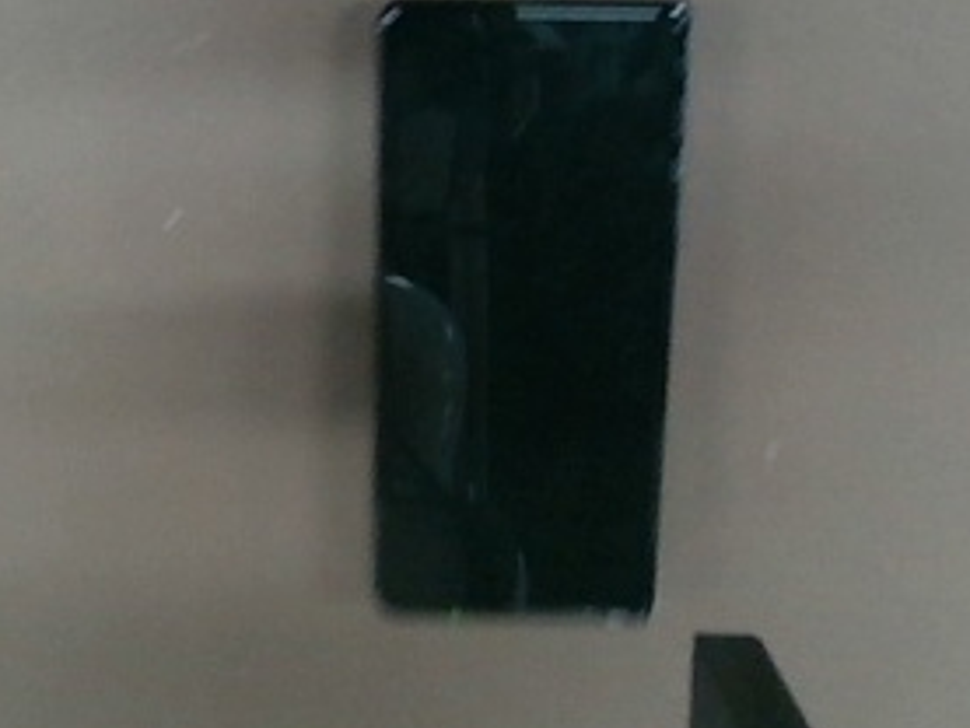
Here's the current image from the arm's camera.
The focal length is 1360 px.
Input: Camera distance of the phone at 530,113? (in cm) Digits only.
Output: 31.3
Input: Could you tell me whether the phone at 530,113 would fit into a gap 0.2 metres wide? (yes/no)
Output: Yes.
